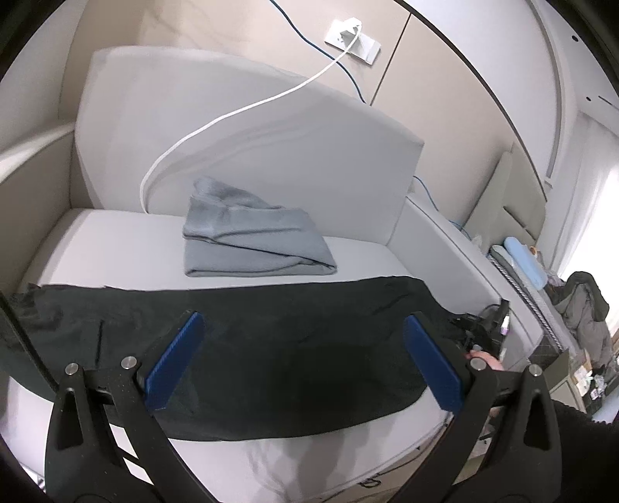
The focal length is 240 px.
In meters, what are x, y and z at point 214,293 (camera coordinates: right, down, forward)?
(-0.155, 0.073, 0.373)

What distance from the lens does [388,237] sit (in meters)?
0.899

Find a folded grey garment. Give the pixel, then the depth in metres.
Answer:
(252, 243), 0.508 metres

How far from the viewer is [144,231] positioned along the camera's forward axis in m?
0.463

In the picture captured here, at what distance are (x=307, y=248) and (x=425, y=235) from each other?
18.59 inches

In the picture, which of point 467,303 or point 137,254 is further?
point 467,303

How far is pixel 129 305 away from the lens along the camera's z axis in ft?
0.923

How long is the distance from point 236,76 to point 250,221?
34.4 centimetres

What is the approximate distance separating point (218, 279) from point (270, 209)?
0.251 meters

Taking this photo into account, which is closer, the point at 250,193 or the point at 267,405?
the point at 267,405

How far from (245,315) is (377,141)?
59.2 cm

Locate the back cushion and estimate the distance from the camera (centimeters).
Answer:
(252, 127), 49.3 centimeters

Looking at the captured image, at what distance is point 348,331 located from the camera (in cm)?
42.3

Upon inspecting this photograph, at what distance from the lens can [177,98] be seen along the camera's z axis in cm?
38.1

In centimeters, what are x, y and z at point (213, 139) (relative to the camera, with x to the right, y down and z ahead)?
(-21.5, -25.4, 47.3)

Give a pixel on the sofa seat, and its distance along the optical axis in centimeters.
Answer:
(116, 247), 39.0 centimeters

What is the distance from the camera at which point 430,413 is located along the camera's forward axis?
1.085 ft

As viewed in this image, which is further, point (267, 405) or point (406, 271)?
point (406, 271)

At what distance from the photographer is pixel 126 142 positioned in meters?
0.386

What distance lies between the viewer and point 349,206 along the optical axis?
0.741m
